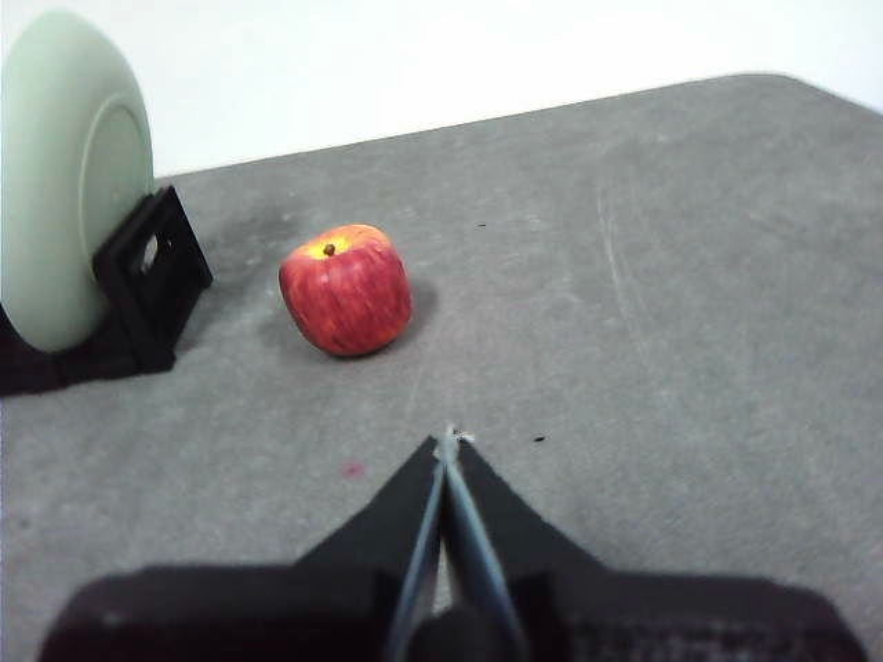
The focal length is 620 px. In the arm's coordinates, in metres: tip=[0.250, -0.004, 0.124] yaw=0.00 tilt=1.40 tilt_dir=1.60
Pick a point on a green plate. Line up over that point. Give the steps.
Green plate: pixel (68, 181)
Spot straight below the gripper: below the picture
Offset right in the picture ~ -0.198 m
Offset up in the picture ~ 0.214 m
Picture right, in the arm's axes = (cos(yaw), sin(yaw)) = (cos(0.00), sin(0.00)) = (1.000, 0.000)
Picture up, in the arm's axes = (-sin(yaw), cos(yaw)) = (0.000, 1.000)
Move = offset right * picture right + offset up * picture up = -0.198 * (1.000, 0.000) + 0.214 * (0.000, 1.000) = (-0.198, 0.214) m
Target = tip + move = (0.250, -0.004) + (-0.198, 0.214) = (0.052, 0.210) m
Length of the move = sqrt((-0.198)**2 + 0.214**2) = 0.292 m
Lined up before the move (within 0.02 m)? 0.292 >= 0.02, so no
